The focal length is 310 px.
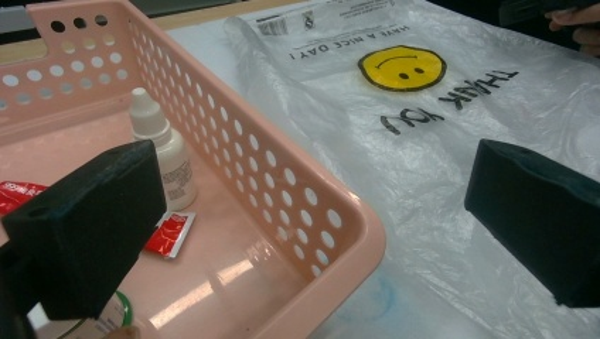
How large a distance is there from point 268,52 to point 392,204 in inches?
9.61

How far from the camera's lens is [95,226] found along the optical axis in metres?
0.06

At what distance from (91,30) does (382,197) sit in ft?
0.88

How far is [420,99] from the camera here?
32.4 centimetres

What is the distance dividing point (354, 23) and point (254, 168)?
34.5 cm

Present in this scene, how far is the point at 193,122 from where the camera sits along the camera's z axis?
222mm

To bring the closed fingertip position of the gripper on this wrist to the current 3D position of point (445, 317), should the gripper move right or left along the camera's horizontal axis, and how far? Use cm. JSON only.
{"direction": "right", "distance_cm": 7.8}

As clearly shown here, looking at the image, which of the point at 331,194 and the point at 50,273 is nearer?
the point at 50,273

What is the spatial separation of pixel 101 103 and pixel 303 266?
0.24 m

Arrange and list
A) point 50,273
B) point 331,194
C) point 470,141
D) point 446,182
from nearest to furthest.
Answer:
1. point 50,273
2. point 331,194
3. point 446,182
4. point 470,141

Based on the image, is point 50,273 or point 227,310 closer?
point 50,273

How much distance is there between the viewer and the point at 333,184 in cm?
12.6

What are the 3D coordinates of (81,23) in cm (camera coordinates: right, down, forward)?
(-17.9, -12.0, 24.9)

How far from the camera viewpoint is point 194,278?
0.582ft

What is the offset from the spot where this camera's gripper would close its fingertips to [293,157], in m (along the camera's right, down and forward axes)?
(-0.008, -0.001, 0.030)

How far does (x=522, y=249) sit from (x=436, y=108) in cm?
27.4

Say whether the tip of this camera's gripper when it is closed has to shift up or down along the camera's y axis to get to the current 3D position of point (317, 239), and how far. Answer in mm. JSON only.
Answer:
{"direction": "down", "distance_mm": 38}

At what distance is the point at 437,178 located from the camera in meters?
0.25

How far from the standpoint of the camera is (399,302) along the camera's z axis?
0.583ft

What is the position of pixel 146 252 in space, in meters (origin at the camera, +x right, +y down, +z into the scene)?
(-0.094, 0.050, 0.186)

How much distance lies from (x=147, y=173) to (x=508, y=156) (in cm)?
8.6

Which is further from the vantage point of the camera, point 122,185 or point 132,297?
point 132,297

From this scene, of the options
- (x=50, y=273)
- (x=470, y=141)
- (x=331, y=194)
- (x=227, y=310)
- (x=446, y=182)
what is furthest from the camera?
(x=470, y=141)

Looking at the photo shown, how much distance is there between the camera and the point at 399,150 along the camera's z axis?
270 mm

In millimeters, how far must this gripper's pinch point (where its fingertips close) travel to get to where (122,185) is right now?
60

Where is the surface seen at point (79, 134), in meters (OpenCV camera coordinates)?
(-0.182, -0.029, 0.251)

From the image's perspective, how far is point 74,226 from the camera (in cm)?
5.5
